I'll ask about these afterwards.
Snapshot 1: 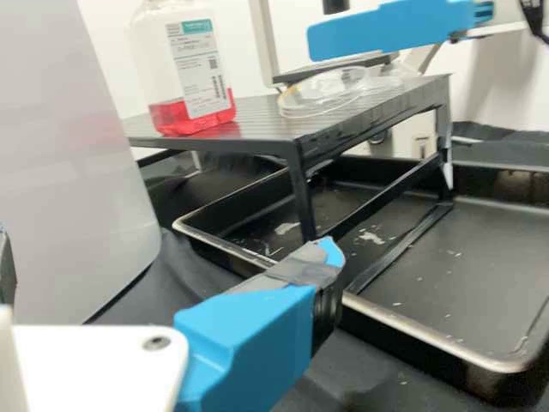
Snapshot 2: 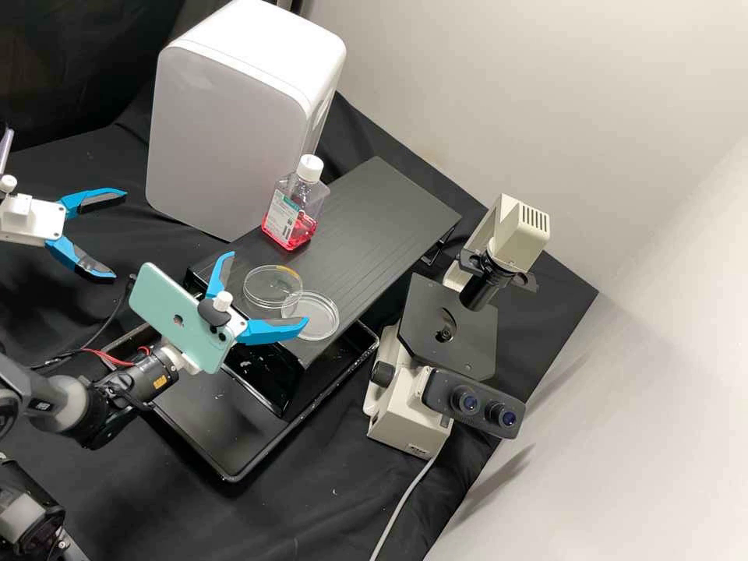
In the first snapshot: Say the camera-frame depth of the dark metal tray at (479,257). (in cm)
34.7 centimetres.
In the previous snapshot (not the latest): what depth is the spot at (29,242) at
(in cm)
32.5 centimetres.
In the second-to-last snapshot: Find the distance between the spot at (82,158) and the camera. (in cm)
37.2 centimetres.
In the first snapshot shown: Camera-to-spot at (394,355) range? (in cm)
25.8 centimetres.
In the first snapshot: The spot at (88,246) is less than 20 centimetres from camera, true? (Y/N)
N.
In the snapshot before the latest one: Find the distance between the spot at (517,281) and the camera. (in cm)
31.0 centimetres.
